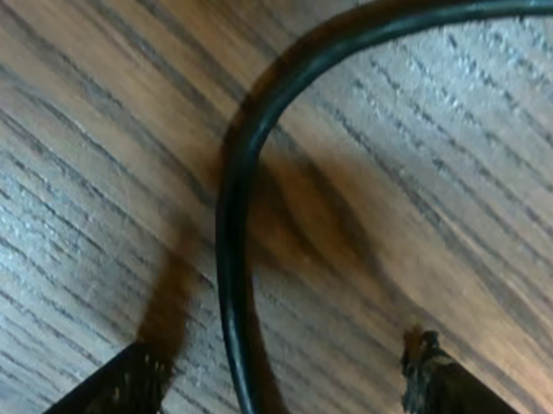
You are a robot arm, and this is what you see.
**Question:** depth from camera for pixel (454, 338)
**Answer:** Around 9.8 centimeters.

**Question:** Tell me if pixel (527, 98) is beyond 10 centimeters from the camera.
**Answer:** No.

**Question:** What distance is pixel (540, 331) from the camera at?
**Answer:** Around 9.8 centimeters.

